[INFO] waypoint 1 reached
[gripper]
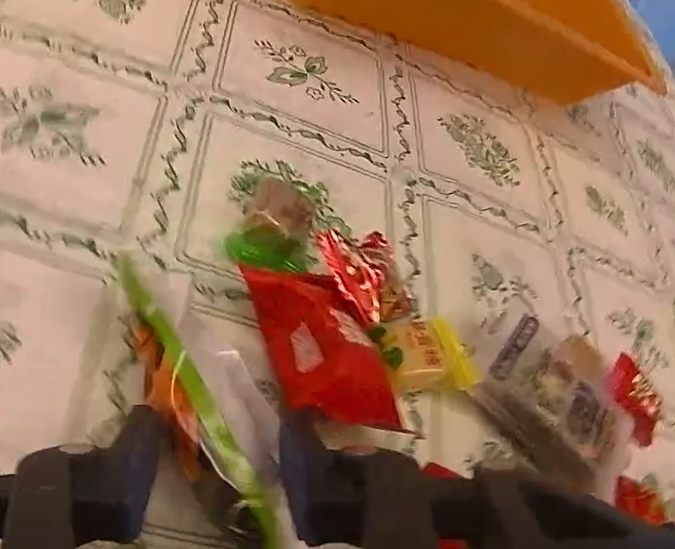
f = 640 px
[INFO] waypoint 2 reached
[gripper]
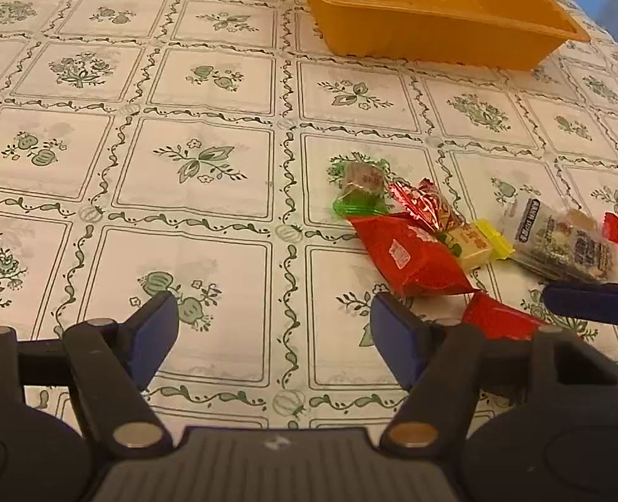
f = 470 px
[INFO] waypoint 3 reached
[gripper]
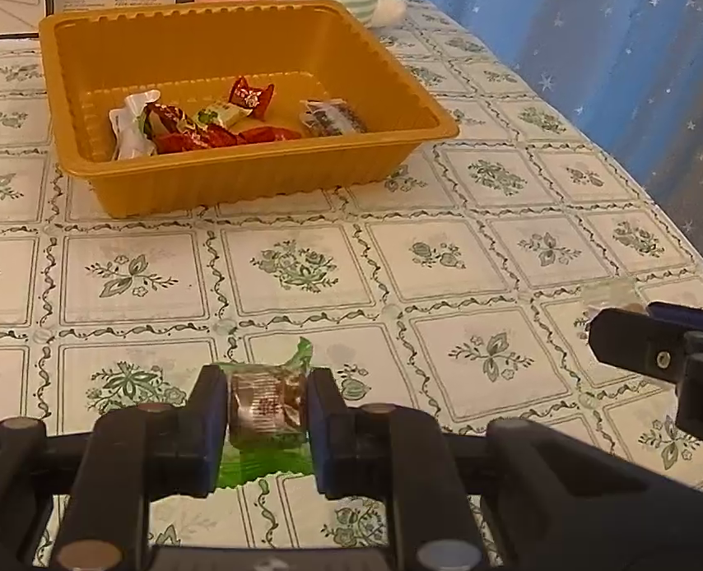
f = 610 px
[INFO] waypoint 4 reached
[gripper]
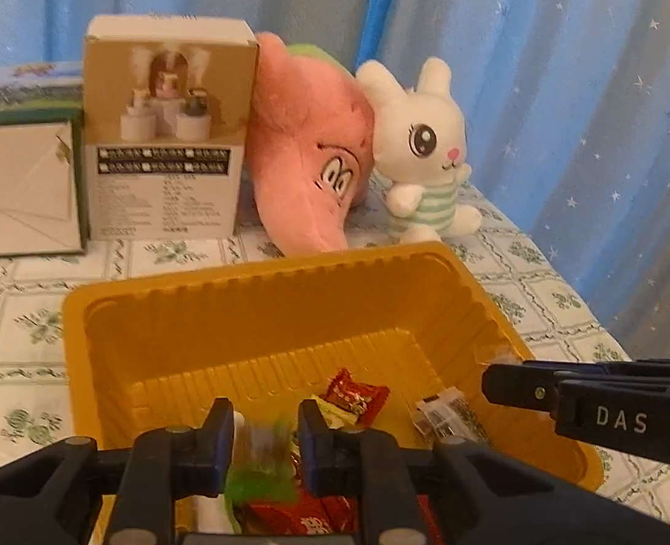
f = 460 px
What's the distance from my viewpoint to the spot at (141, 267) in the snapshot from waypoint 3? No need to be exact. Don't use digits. fourteen inches
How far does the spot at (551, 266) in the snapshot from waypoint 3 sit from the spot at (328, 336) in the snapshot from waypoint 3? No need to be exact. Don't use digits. eight inches
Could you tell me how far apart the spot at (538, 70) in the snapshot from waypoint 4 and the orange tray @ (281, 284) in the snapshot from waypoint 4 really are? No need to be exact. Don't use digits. twenty-four inches
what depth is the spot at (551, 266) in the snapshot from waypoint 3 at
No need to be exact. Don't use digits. seventeen inches
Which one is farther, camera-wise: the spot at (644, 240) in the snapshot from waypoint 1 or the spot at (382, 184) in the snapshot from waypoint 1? the spot at (644, 240) in the snapshot from waypoint 1
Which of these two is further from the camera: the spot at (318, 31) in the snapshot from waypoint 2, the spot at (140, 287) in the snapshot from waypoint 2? the spot at (318, 31) in the snapshot from waypoint 2
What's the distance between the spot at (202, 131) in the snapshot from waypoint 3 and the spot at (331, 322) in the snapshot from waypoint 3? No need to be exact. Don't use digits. seven inches
